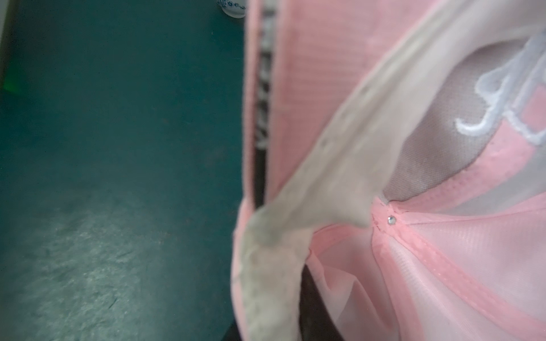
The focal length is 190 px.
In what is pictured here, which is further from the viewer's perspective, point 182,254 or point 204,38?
point 204,38

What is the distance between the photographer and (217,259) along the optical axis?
20.8cm

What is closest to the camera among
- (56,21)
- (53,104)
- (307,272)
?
(307,272)

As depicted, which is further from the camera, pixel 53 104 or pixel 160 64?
pixel 160 64

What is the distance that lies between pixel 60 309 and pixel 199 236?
0.114m

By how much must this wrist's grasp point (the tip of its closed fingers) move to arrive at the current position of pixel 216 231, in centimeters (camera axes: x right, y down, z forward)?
(-7.2, 1.9, 12.3)

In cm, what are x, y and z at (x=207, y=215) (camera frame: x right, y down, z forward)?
(-8.2, 5.3, 22.2)

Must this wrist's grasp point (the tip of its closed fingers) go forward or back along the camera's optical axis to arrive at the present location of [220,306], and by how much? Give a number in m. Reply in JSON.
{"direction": "forward", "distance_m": 0.096}

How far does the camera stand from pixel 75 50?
0.848 feet

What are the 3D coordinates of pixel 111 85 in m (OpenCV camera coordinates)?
(-0.222, -0.100, 0.253)

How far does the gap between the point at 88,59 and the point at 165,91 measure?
0.103 m

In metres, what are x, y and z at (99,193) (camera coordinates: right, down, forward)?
(-0.188, 0.027, 0.200)

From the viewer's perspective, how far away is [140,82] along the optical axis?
269 mm

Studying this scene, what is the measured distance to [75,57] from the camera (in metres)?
0.254

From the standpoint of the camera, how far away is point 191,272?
0.642ft

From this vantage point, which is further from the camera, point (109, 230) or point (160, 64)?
point (160, 64)

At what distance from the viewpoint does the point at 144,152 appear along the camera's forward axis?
231 mm

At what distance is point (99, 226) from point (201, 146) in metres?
0.128

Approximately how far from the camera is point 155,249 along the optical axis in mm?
195

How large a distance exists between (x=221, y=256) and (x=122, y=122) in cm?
19.6

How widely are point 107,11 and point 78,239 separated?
0.329 m

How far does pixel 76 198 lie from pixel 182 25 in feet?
1.006

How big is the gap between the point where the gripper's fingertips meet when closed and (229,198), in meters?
0.157

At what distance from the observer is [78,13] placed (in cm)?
28.5

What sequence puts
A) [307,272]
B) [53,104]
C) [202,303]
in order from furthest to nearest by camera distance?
1. [53,104]
2. [202,303]
3. [307,272]

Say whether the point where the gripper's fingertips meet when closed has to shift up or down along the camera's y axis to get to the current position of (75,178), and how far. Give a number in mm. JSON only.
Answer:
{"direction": "up", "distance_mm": 39}

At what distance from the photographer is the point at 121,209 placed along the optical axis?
20.0 cm
